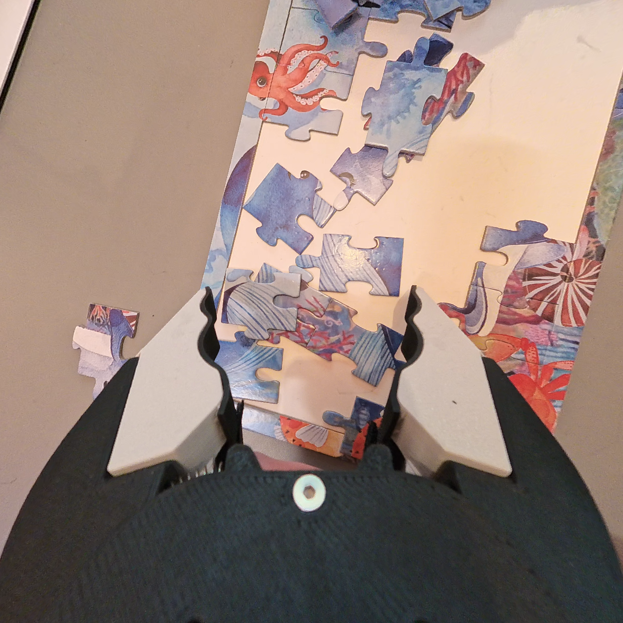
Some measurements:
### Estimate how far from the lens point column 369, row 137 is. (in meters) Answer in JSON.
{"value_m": 0.15}

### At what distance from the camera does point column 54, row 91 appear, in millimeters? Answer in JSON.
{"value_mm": 173}

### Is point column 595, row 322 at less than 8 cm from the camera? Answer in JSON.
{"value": false}

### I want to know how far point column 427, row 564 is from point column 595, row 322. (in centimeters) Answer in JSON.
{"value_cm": 17}

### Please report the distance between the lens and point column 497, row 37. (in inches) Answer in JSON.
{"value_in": 6}

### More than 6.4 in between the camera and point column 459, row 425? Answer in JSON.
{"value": false}

